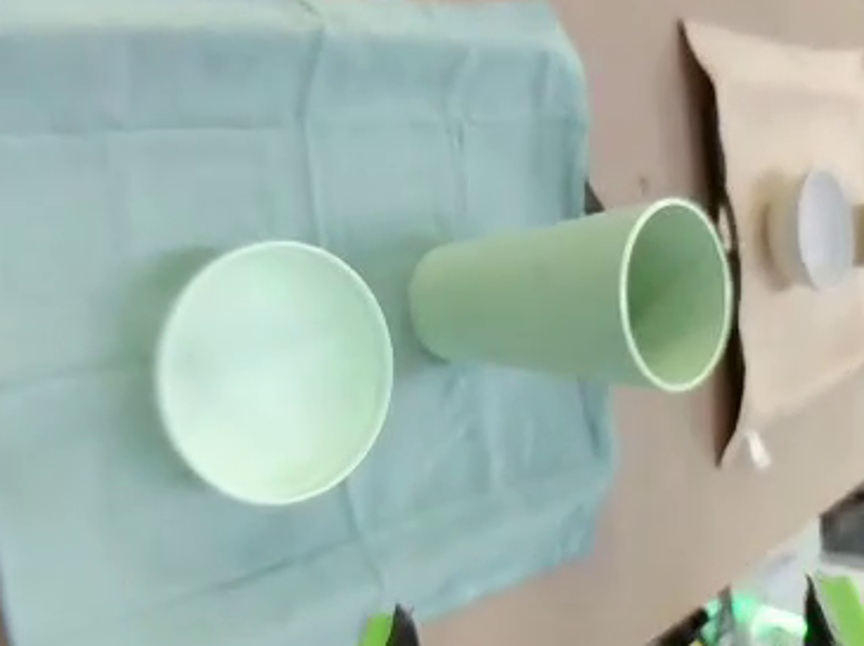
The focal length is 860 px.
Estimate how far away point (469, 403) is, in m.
0.525
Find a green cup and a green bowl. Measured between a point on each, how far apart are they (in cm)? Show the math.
Green cup: pixel (616, 294), depth ≈ 36.2 cm
Green bowl: pixel (275, 353), depth ≈ 40.0 cm
Gap in the image plane ≈ 16.2 cm
Depth gap = 40.0 - 36.2 = 3.8 cm
Total distance = √(gap in the image plane² + depth gap²) = √(16.2² + 3.8²) = 16.6 cm
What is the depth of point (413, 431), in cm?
49.4
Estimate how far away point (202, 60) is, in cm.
38.5
